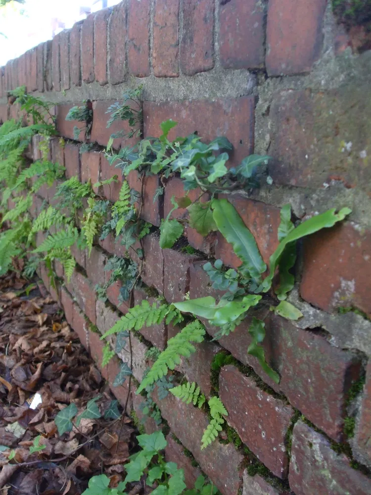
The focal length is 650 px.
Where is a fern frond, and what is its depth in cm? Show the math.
Position in the image: (174, 352)
Endpoints: (136, 393), (202, 323)
Apparent span = √((202 − 136)² + (393 − 323)²) = 96 px
Actual span ≈ 12.4 cm
Depth = focal length × actual span ÷ apparent span = 650 × 12.4 ÷ 96 = 84.0 cm
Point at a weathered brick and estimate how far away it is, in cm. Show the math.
Position in the image: (256, 418)
Endpoints: (225, 367), (286, 474)
Apparent span = √((286 − 225)² + (474 − 367)²) = 123 px
Actual span ≈ 14.6 cm
Depth = focal length × actual span ÷ apparent span = 650 × 14.6 ÷ 123 = 77.2 cm
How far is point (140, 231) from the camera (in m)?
1.022
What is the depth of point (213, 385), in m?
0.865
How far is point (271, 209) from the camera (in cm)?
71.5
